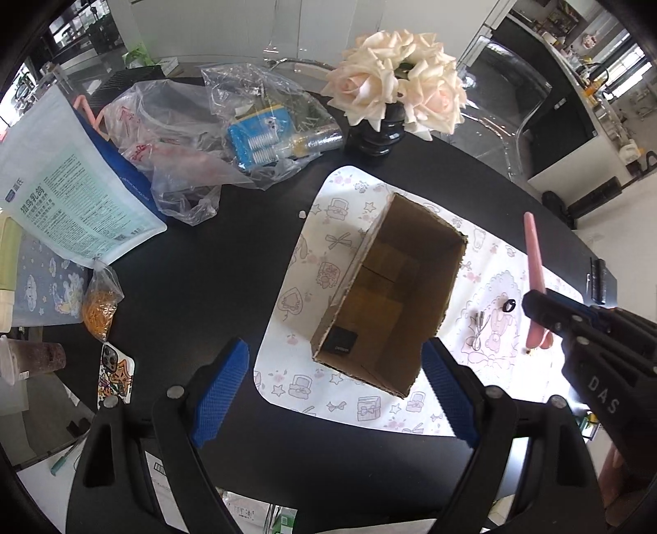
Input: Along the viewing direction, how far away is the spot at (501, 347) (metres)?
Output: About 0.396 m
Input: Which is nearer to us in this shot, the spot at (381, 144) or the spot at (352, 376)?
Output: The spot at (352, 376)
Input: In this picture, how far from the camera is the spot at (263, 247) (metres)?
Output: About 0.365 m
Input: Does the gap between the lens and the spot at (177, 165) exceed 0.13 m?
Output: Yep
Input: How far off is the spot at (540, 171) from whoever took this picture (metres)?
Output: About 1.326 m
